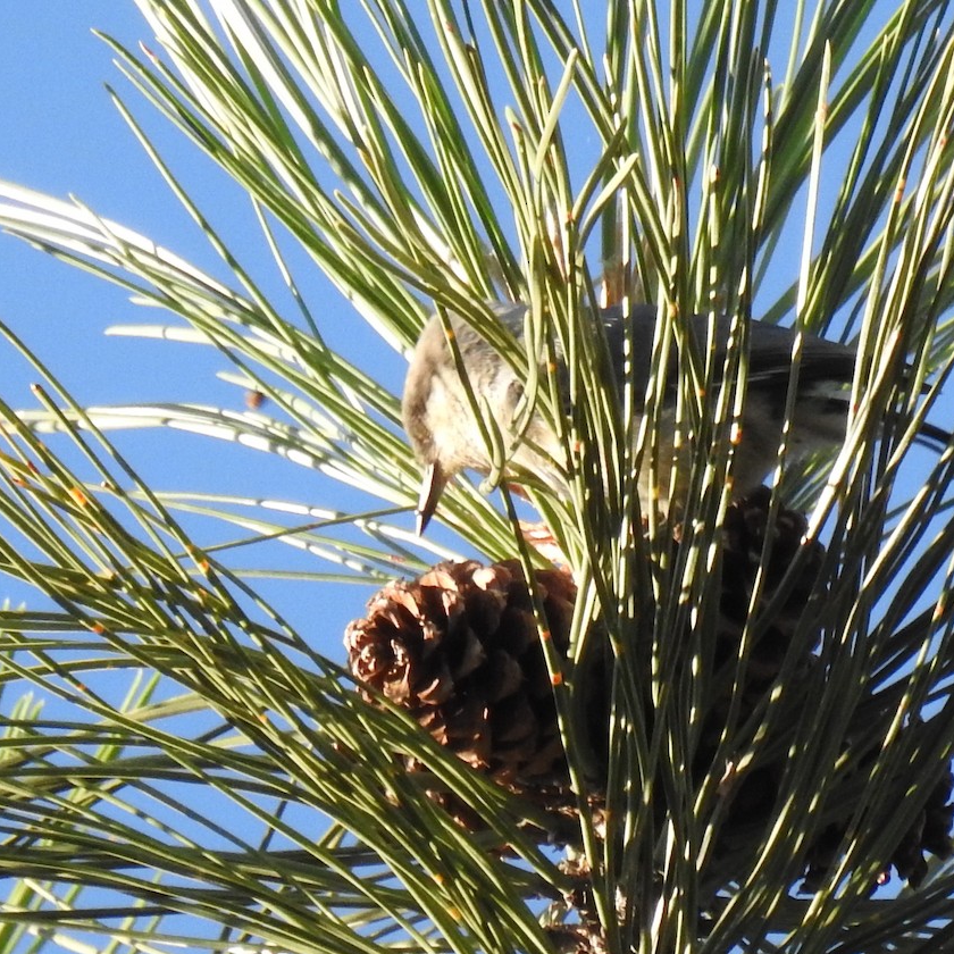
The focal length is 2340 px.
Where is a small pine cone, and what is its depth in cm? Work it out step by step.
Pixel: (473, 662)
Opposite edges: (401, 584), (562, 783)
Span in pixels = sqrt((562 - 401)^2 + (783 - 584)^2) = 256 px
Actual span ≈ 4.0 cm
Distance = focal length * actual span / span in pixels = 2340 * 4.0 / 256 = 36.6 cm
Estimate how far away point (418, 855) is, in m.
0.313
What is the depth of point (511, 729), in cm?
36.5
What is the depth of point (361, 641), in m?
0.371
